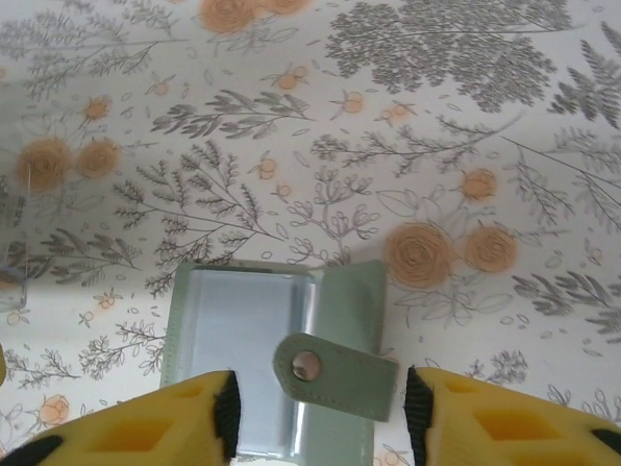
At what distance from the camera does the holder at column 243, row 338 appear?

22.8 centimetres

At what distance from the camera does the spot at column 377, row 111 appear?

25.8 centimetres

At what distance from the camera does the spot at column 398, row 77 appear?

26.1 centimetres

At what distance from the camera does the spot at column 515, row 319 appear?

22.0 centimetres

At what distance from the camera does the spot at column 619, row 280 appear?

21.6 centimetres

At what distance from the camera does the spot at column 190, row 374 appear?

22.9 centimetres

